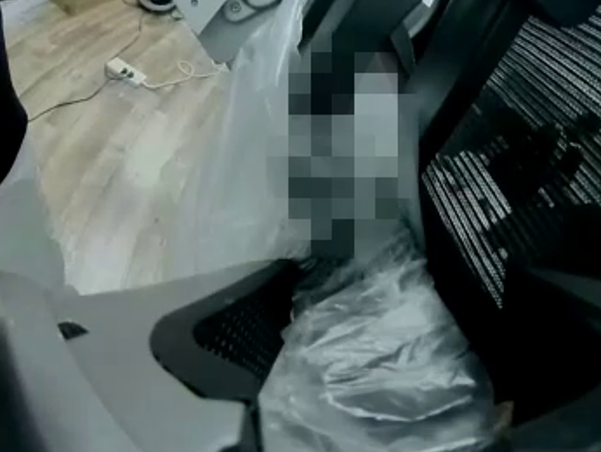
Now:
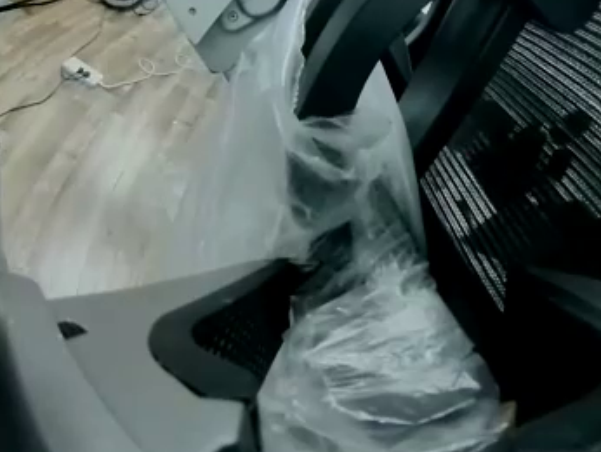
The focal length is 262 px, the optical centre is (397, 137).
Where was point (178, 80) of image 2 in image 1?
[215, 82]
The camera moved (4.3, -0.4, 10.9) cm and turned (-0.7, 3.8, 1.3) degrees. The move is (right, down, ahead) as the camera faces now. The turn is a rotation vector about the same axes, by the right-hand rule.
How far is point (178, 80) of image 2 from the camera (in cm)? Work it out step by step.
In image 1: (215, 82)
Lens distortion: too large to triangulate
Depth by eye ≈ 137.9 cm
